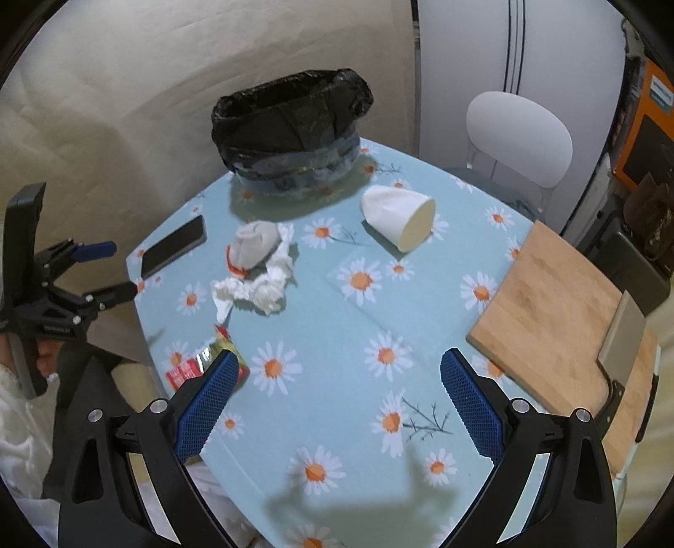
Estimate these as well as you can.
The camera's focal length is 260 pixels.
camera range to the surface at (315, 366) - 29 cm
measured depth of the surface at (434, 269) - 33 cm
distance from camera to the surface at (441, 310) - 30 cm
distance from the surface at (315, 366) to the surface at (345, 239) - 19 cm
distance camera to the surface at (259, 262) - 38 cm
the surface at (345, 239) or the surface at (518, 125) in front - the surface at (345, 239)
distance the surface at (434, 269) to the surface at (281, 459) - 30 cm
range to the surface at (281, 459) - 23 cm
